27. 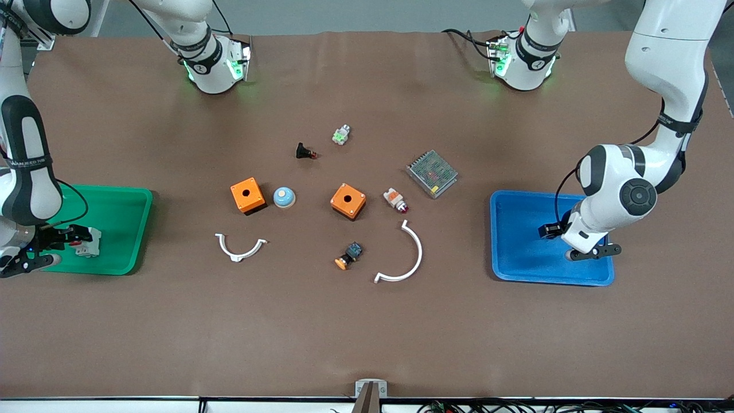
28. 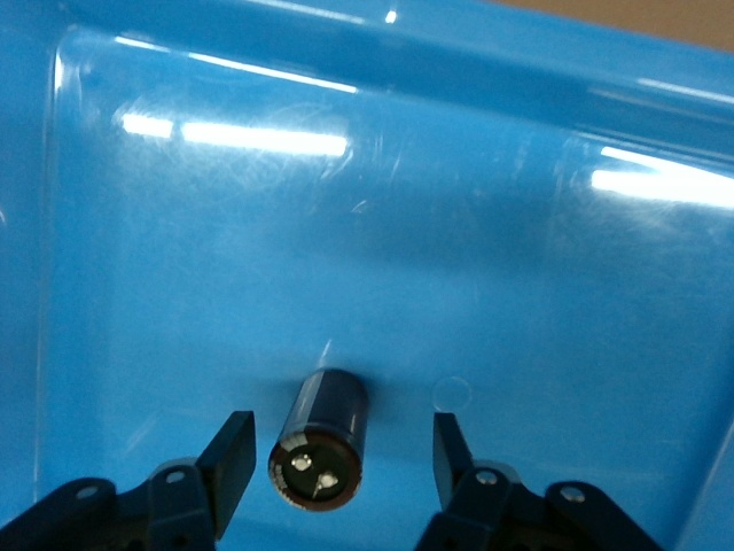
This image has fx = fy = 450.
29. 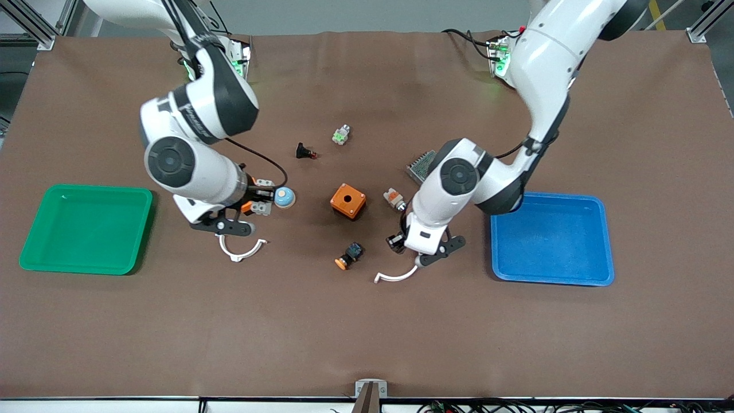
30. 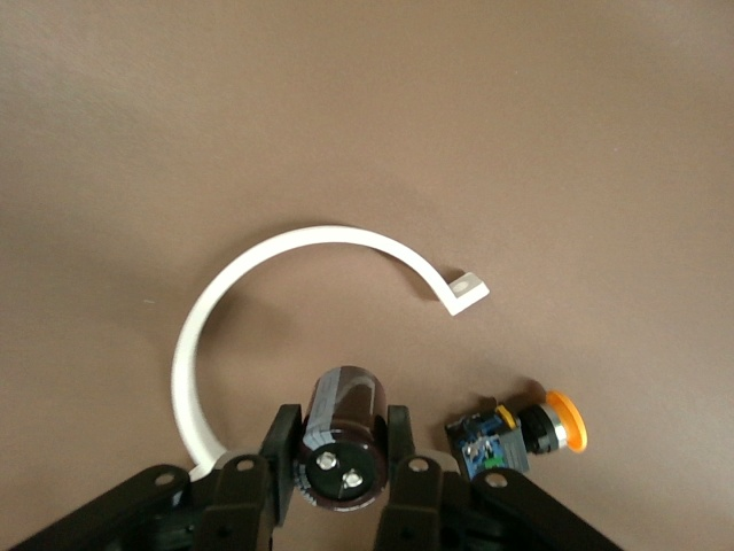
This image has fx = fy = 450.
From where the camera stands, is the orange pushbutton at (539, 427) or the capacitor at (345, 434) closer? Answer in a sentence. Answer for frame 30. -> I'd say the capacitor.
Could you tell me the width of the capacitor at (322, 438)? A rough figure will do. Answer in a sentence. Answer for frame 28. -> That'd be about 3cm.
